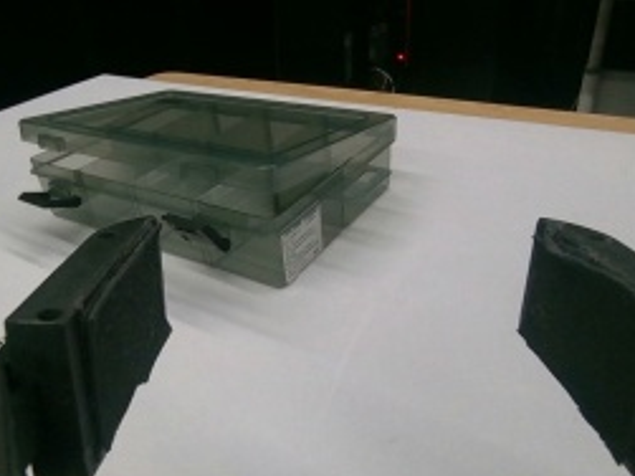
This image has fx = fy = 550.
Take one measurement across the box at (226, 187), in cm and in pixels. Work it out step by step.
True size ≈ 21.3 cm
Edge pixels: (34, 166), (371, 204)
Apparent size = √((371 − 34)² + (204 − 166)²) = 339 px
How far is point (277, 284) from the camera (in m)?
0.275
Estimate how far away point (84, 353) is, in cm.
7.1
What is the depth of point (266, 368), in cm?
22.8
